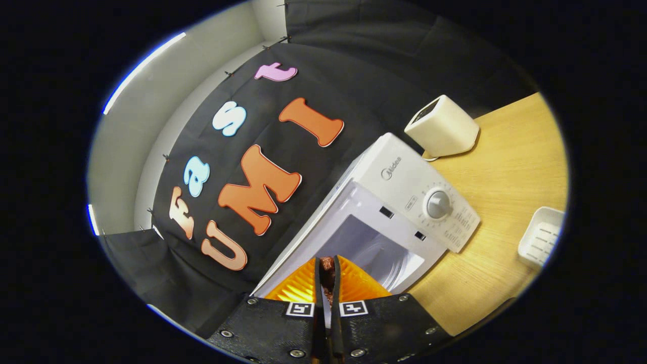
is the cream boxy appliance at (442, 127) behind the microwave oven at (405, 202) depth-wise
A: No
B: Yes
B
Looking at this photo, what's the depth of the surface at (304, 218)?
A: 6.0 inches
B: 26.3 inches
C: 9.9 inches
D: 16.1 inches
B
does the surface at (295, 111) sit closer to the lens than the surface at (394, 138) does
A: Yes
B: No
B
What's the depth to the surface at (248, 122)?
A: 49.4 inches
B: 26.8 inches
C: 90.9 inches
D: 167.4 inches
B
